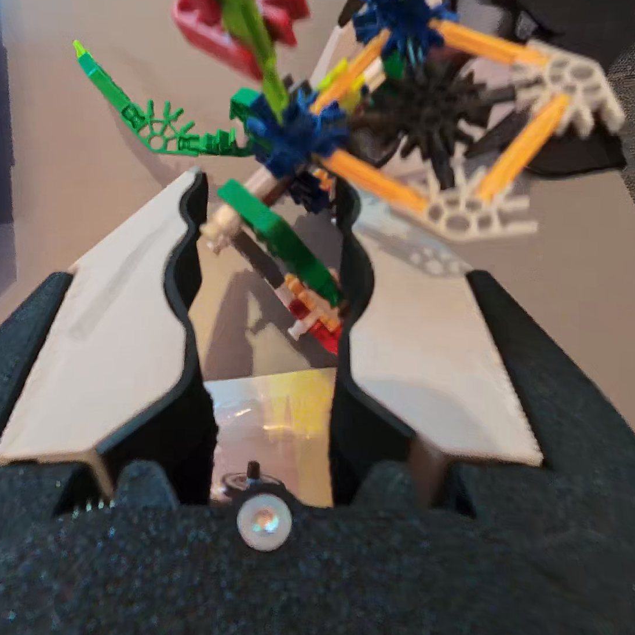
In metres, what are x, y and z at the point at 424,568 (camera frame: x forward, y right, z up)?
(0.055, 0.010, -0.024)

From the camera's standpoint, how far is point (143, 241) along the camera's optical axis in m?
0.097

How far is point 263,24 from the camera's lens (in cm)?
6.7

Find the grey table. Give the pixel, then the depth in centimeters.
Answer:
[91,4], 24.5 centimeters

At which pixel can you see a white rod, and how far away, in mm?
[258, 185], 131 mm

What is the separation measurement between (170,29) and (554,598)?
0.999ft

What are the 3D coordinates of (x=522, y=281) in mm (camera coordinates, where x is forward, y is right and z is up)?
(256, 105, 24)

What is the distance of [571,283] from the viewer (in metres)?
0.259

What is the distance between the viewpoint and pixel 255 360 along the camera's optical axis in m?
0.233

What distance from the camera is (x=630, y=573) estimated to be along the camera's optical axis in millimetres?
61

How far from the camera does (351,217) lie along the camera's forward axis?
11.4cm

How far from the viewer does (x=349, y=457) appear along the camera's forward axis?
8.4 centimetres

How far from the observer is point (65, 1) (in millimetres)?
243
